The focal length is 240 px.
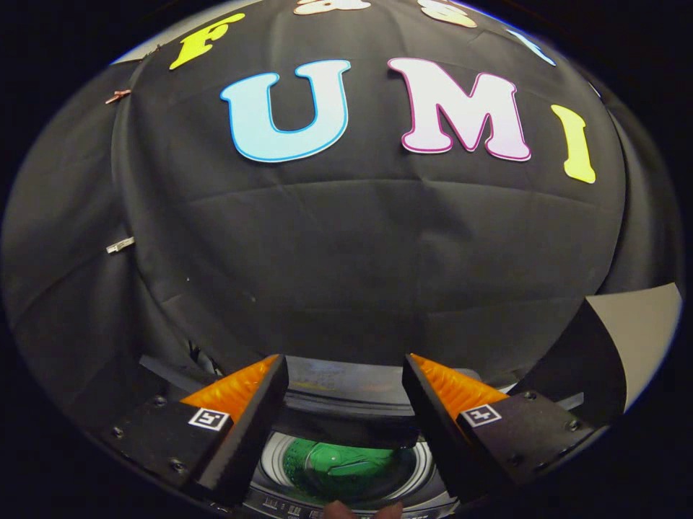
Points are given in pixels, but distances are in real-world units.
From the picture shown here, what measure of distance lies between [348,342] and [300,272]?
246 mm

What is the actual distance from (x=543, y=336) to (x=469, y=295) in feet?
1.302

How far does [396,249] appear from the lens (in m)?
0.466

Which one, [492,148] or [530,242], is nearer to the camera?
[492,148]

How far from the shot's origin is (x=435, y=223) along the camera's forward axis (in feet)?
1.426

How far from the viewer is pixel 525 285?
46.2 centimetres

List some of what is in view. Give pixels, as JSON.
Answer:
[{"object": "green garment", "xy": [340, 468]}, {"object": "washing machine", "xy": [346, 393]}]

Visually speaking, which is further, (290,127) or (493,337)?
(493,337)

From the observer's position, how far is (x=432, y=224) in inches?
17.22

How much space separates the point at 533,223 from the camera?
0.404 m

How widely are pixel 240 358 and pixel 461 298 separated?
2.315 feet

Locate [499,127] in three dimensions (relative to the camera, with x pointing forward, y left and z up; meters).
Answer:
(0.330, -0.308, 0.314)

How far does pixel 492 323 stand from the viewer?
0.511m

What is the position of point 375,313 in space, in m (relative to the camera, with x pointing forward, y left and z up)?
(0.531, -0.068, -0.144)

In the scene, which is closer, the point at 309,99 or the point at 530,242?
the point at 309,99

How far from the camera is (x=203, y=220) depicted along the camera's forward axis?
1.555 ft

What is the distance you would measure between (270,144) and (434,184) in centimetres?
32.8

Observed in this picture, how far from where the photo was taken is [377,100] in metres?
0.343
